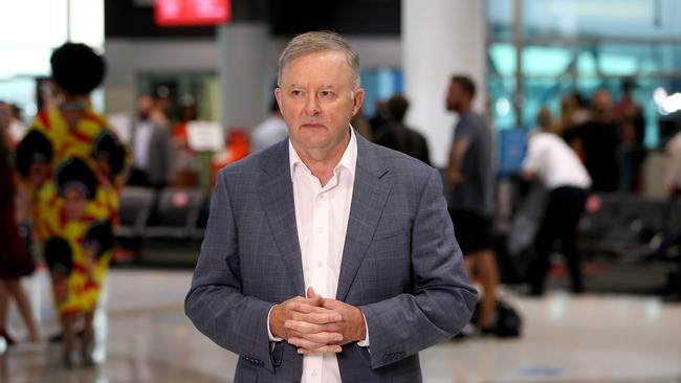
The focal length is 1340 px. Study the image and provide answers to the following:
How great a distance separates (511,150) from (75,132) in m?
5.90

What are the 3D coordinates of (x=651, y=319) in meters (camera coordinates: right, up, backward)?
(2.50, -1.03, -10.75)

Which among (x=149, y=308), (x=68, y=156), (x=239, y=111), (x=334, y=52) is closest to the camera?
(x=334, y=52)

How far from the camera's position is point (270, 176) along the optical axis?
294cm

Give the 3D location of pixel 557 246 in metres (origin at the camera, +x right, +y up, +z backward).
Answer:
(2.36, -0.60, -14.52)

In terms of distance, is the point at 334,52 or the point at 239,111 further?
the point at 239,111

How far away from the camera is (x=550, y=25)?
19.6m

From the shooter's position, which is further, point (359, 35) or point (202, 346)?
point (359, 35)

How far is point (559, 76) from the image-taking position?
20266mm

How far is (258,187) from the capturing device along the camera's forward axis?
9.61 ft

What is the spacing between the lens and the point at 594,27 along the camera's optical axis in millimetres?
21016

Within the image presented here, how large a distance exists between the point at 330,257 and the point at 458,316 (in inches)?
12.1

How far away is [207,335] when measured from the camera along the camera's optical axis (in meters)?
2.92

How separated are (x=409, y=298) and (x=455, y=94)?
21.1 feet

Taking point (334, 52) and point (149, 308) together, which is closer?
point (334, 52)

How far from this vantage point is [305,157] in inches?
115

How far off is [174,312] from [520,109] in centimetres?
560

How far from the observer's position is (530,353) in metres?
9.04

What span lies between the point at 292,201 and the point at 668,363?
6.17 meters

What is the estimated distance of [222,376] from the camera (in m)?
7.90

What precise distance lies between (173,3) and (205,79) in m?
4.83

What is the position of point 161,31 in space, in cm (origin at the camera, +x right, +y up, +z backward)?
(-352, 314, -2633)

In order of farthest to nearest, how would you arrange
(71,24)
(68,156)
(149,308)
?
(71,24) > (149,308) > (68,156)
